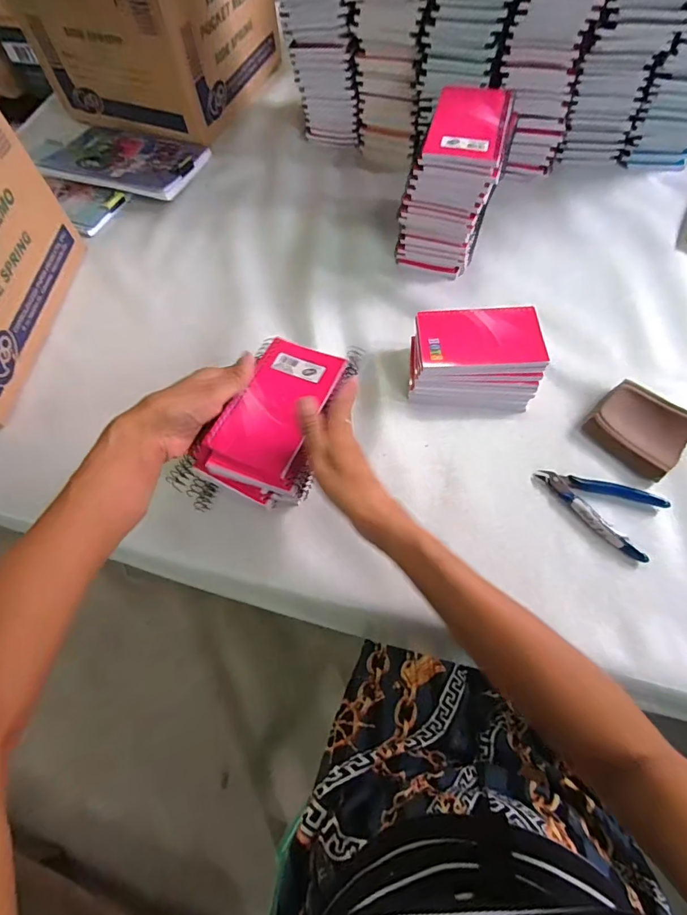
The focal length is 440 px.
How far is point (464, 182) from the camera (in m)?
0.505
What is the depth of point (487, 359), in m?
0.467
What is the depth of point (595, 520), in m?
0.426
